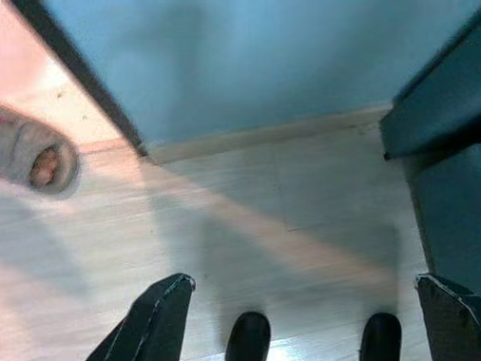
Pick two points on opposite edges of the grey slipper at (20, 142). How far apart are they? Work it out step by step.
Physical size ≈ 11.4 cm
Endpoints: (5, 180), (31, 116)
Apparent size = √((31 − 5)² + (180 − 116)²) = 69 px
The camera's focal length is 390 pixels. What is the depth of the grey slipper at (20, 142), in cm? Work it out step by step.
Depth = focal length × physical size ÷ apparent size = 390 × 11.4 ÷ 69 = 64.4 cm
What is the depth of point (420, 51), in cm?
48.5
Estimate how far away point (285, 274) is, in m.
0.679
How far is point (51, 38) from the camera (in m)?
0.296
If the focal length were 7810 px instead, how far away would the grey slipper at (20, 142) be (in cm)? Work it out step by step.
Depth = focal length × physical size ÷ apparent size = 7810 × 11.4 ÷ 69 = 1290.3 cm
